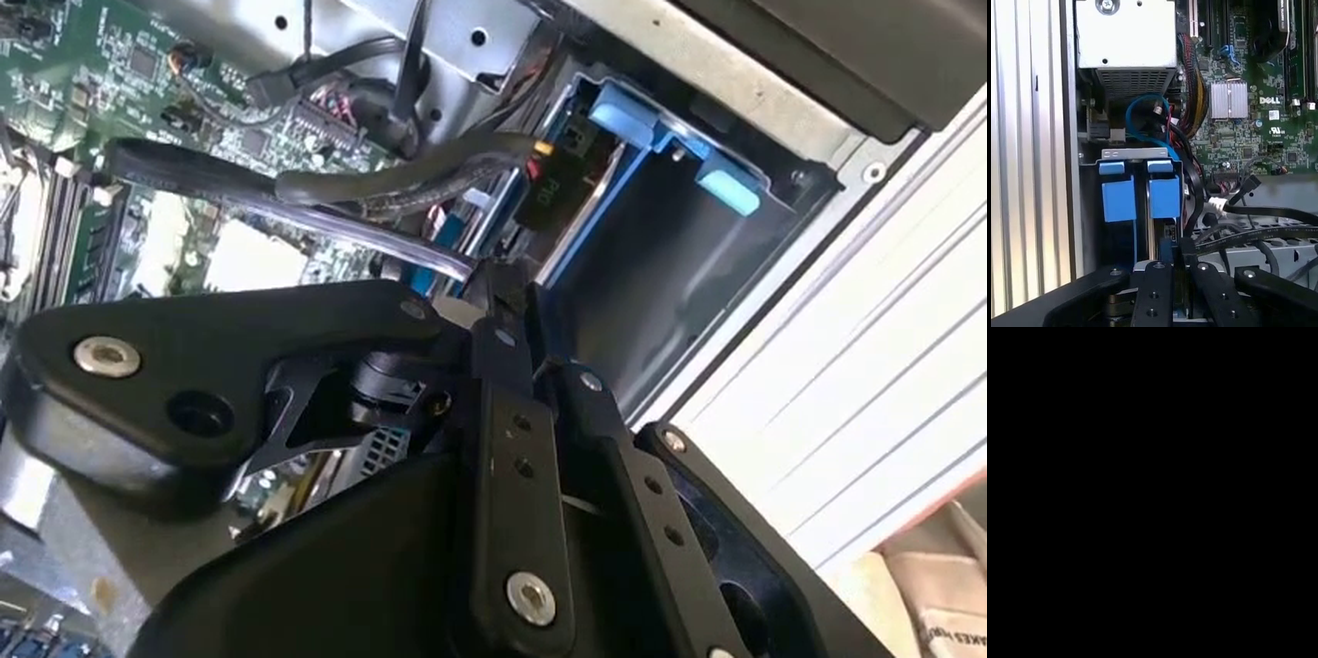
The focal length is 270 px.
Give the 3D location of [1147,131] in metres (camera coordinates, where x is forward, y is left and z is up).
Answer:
(0.259, 0.006, 0.031)

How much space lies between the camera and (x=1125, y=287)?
0.345ft

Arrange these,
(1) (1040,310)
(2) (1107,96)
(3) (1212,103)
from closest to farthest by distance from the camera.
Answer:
(1) (1040,310) → (2) (1107,96) → (3) (1212,103)

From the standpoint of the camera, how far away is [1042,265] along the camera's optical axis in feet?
1.060

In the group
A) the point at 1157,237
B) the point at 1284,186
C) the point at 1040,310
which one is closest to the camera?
the point at 1040,310

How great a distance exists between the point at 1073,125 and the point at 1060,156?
0.579ft

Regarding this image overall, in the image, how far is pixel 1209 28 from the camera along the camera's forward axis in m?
0.311

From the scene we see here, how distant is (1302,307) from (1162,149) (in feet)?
0.391

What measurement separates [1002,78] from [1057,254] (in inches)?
8.76

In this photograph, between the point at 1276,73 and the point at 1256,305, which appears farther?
the point at 1276,73

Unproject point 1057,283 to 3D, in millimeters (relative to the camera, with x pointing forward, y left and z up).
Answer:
(325, 118, -147)

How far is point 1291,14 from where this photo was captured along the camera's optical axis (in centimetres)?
25.2

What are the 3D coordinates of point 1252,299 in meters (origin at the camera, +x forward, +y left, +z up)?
(0.097, -0.036, -0.050)

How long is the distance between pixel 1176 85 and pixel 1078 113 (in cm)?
16.9

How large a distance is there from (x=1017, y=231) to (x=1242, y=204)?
276 millimetres

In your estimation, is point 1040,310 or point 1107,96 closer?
point 1040,310

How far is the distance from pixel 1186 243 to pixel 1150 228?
39mm

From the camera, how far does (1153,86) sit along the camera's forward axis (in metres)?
0.211

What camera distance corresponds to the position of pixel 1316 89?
32.9 centimetres

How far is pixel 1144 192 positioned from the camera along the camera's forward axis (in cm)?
18.8

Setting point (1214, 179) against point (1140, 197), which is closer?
point (1140, 197)

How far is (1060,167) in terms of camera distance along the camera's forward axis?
1.069ft

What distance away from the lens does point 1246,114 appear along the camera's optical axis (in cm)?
31.5
